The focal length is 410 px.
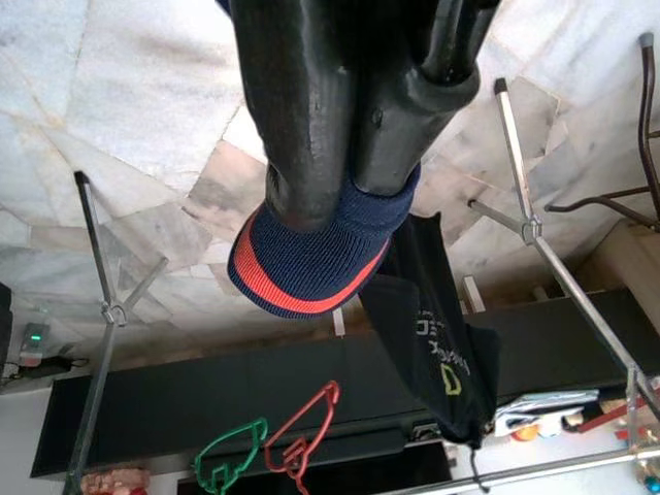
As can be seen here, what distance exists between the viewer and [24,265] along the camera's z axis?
129.9cm

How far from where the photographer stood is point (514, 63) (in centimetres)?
94.2

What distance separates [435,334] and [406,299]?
0.448 feet

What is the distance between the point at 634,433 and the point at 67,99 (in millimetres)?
1325

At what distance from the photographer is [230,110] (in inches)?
36.97

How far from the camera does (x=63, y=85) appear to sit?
0.83 m

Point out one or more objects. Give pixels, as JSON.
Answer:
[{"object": "navy garment", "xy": [309, 267]}]

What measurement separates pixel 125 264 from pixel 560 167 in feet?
4.79

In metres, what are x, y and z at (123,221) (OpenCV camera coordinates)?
(-0.610, -0.103, 1.194)

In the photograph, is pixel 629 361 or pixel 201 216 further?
pixel 201 216

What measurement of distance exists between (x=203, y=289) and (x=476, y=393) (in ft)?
3.62

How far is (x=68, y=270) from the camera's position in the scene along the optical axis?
1361 millimetres

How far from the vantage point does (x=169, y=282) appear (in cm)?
150.2

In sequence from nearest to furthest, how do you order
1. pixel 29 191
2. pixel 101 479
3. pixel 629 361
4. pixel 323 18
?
pixel 323 18 < pixel 629 361 < pixel 29 191 < pixel 101 479

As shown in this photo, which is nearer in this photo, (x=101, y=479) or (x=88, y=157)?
(x=88, y=157)

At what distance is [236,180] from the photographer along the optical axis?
3.693 feet

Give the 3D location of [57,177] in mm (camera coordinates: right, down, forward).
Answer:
(-694, -199, 1027)

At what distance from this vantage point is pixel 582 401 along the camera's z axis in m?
1.44
